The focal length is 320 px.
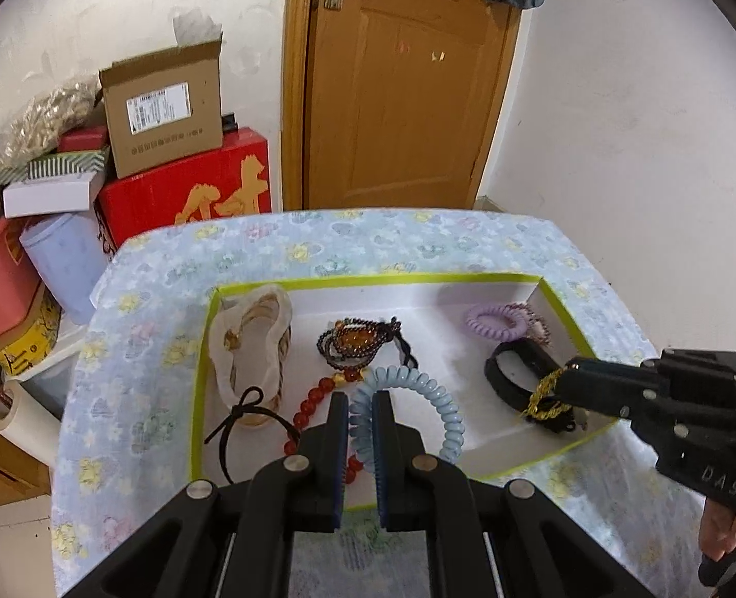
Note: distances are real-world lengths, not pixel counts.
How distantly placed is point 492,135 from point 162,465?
1471 millimetres

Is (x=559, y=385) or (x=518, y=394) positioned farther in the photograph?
(x=518, y=394)

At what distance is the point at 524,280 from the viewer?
26.1cm

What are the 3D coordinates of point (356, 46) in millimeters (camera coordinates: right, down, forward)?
(-23, -690, 657)

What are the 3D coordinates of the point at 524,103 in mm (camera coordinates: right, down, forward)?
(674, -848, 1048)

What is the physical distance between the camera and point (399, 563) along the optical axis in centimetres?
12.2

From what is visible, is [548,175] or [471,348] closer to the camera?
[471,348]

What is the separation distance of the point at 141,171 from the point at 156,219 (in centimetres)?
11.8

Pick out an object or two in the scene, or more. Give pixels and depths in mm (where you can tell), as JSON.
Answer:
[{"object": "dark bead pendant", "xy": [353, 343], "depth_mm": 214}, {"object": "purple spiral tie", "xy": [497, 322]}, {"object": "black band", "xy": [518, 371]}, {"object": "gold chain", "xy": [541, 392]}, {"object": "black cord", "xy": [243, 407]}, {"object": "light-blue spiral hair tie", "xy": [434, 401]}]

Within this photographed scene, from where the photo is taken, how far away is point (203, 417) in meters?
0.145

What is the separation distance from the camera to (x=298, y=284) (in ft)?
0.724

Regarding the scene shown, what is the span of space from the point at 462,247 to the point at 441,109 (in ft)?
2.929

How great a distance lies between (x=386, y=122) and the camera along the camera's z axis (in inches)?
35.10

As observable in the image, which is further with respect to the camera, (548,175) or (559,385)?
(548,175)

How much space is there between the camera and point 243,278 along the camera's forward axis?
0.859ft

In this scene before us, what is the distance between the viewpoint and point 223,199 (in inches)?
25.64

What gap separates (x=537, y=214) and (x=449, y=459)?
138.7 cm

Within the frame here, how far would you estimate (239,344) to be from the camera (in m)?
0.175
